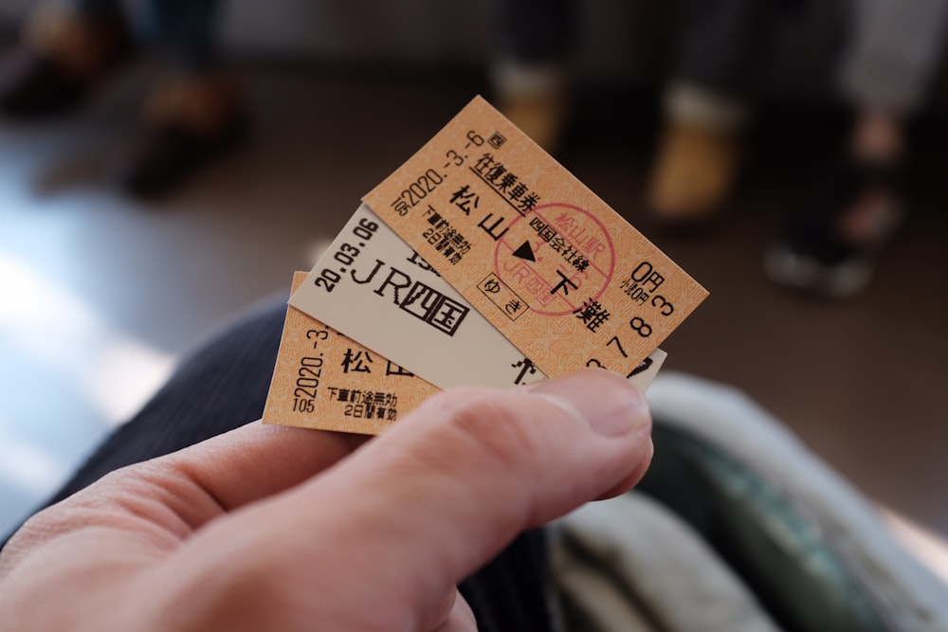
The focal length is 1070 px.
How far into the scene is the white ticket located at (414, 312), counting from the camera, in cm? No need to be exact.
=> 20
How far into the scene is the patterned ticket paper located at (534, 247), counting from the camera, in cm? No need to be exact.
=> 20
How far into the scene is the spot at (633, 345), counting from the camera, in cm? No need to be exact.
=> 19
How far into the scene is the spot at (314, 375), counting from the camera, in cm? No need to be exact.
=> 19
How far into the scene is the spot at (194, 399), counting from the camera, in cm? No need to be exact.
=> 27
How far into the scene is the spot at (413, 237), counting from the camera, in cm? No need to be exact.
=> 20
